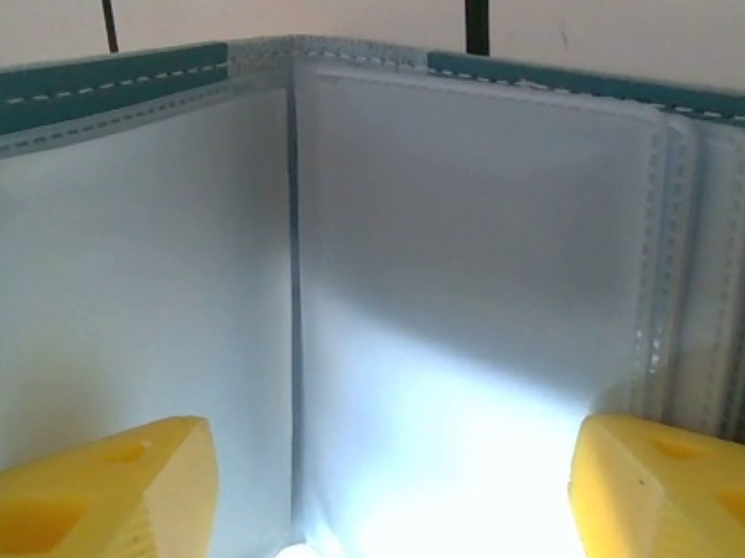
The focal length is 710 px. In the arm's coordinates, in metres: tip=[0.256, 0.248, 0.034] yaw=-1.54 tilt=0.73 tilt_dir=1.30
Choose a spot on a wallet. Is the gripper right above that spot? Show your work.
Wallet: at (394, 262)
Spot straight below the gripper: (482, 393)
Gap right in the image: about -0.016 m
Gap up in the image: about 0.018 m
Image right, in the arm's axes = (cos(yaw), sin(yaw)) = (cos(-1.54), sin(-1.54)) = (0.031, -1.000)
Image up, in the arm's axes = (-sin(yaw), cos(yaw)) = (1.000, 0.031)
Move = gap right * image right + gap up * image up = -0.016 * (0.031, -1.000) + 0.018 * (1.000, 0.031) = (0.018, 0.017) m
Target = tip + move = (0.256, 0.248) + (0.018, 0.017) = (0.274, 0.265) m
Length of the move = sqrt(0.018^2 + 0.017^2) = 0.025 m
Lined up (within 0.02 m)? 0.025 >= 0.02, so no
